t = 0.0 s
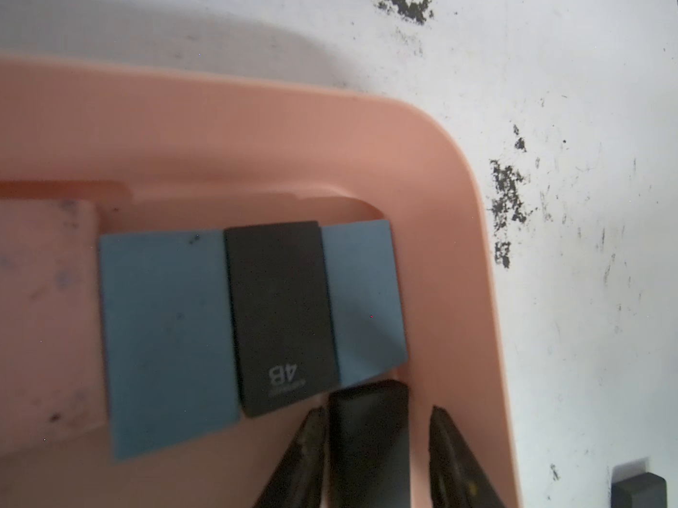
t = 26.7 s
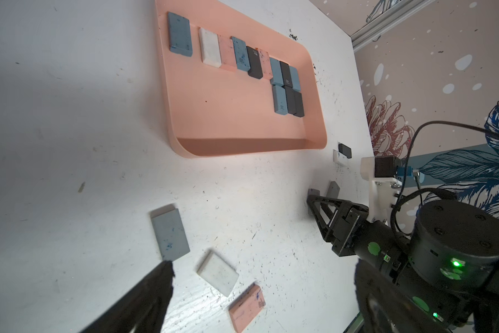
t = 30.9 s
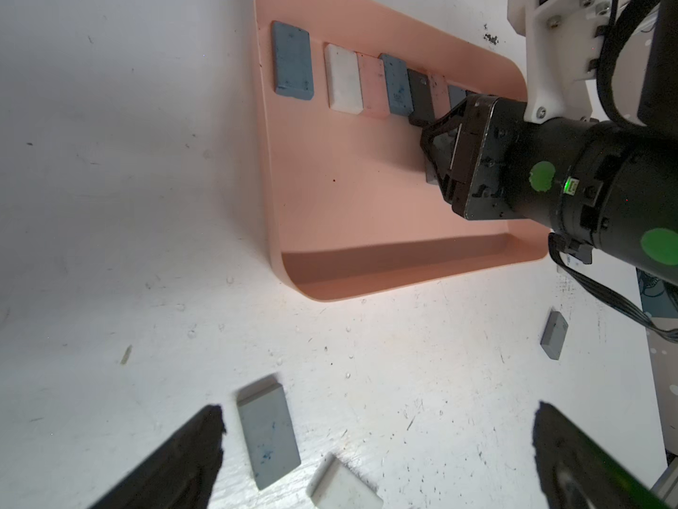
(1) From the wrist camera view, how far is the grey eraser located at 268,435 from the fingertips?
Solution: 11cm
